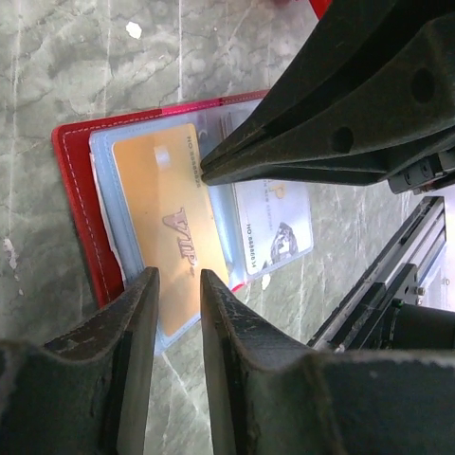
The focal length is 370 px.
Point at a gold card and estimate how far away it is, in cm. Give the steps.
Location: (158, 163)
Endpoints: (152, 133), (198, 310)
Size in the image = sqrt((198 - 152)**2 + (310 - 133)**2) = 183 px
True size ~ 8.4 cm
Depth = focal length * true size / size in the image = 370 * 8.4 / 183 = 17.0 cm
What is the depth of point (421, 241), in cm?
49.3
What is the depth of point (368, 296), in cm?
38.2
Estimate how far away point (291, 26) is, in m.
0.244
